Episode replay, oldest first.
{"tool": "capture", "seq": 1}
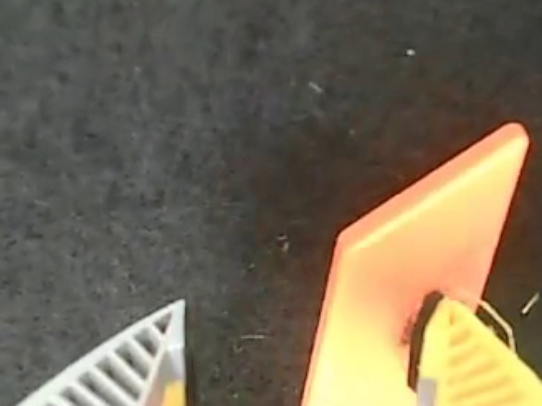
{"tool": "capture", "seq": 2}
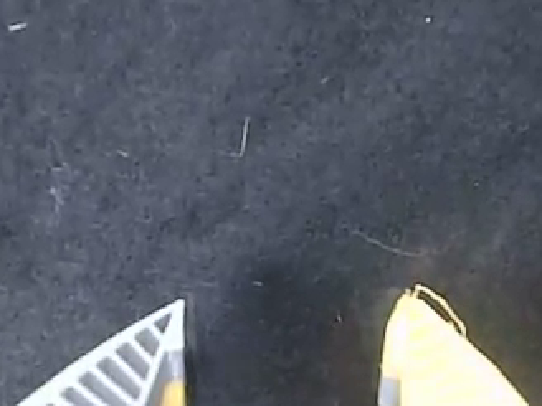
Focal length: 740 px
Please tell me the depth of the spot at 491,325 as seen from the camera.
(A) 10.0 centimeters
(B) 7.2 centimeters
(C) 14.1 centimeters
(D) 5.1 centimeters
(C)
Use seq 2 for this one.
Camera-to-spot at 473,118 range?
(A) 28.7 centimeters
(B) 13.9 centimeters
(B)
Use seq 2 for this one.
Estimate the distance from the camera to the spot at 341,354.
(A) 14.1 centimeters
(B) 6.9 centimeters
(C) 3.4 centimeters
(A)
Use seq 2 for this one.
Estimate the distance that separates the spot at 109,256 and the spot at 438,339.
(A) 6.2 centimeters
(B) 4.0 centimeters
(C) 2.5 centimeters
(A)
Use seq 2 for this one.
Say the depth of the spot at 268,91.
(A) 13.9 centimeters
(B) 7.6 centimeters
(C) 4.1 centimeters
(A)
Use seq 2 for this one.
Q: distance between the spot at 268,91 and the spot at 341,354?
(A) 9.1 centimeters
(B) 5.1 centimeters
(B)
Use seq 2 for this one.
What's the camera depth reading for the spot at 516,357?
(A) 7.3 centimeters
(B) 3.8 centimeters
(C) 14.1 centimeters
(C)
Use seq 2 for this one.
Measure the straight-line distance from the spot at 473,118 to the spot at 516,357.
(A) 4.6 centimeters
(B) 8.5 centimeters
(A)
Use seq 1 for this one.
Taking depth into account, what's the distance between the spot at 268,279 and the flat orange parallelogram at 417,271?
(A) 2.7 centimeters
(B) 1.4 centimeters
(A)
